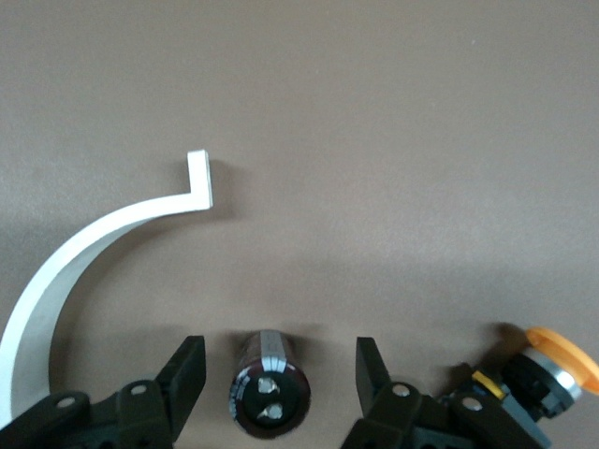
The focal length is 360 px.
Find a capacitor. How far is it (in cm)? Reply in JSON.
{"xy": [269, 395], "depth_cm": 12.7}
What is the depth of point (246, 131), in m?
0.18
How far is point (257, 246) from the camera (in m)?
0.18
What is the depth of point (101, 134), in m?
0.17
